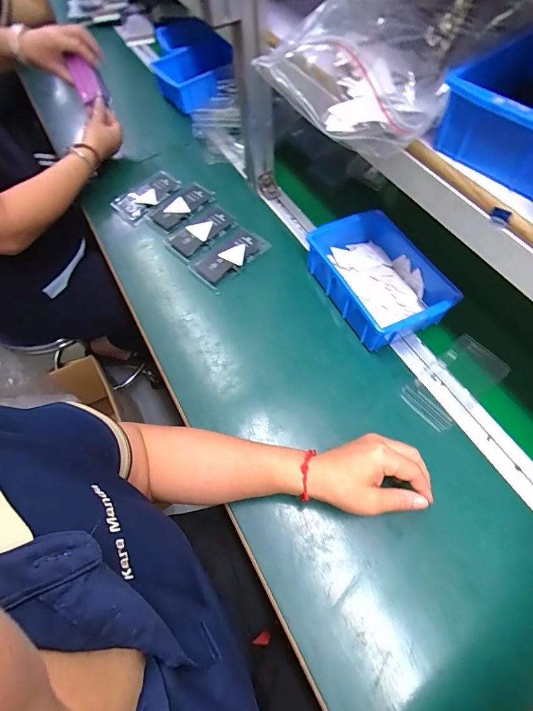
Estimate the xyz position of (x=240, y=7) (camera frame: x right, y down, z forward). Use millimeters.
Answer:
(-31, -423, 446)

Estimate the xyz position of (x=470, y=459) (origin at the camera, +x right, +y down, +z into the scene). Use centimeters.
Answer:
(23.9, 12.1, 42.9)

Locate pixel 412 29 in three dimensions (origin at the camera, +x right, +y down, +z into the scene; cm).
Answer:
(14.7, -32.8, 36.8)

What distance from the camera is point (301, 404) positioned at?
1.644ft

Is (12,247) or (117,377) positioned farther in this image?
(117,377)

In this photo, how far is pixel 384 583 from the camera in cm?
38.6

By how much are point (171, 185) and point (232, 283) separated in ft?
0.896

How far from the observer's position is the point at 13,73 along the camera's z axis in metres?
0.850

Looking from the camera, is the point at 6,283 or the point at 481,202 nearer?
the point at 481,202

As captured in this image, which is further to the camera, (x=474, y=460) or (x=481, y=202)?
(x=474, y=460)

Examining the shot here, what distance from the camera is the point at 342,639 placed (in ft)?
1.203

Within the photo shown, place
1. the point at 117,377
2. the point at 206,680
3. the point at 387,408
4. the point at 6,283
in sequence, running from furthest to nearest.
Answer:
the point at 117,377, the point at 6,283, the point at 387,408, the point at 206,680

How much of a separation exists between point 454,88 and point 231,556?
58.4cm

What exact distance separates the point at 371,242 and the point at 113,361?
888mm

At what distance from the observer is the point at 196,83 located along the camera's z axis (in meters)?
0.784

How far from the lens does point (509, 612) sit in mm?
368

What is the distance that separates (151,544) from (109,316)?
2.246 ft

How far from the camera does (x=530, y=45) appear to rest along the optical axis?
358 millimetres

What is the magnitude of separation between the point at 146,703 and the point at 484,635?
333 millimetres

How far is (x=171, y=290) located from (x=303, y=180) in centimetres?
33.8

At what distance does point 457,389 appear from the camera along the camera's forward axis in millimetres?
482

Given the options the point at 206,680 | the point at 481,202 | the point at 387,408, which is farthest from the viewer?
the point at 387,408

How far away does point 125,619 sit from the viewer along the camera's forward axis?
0.660ft
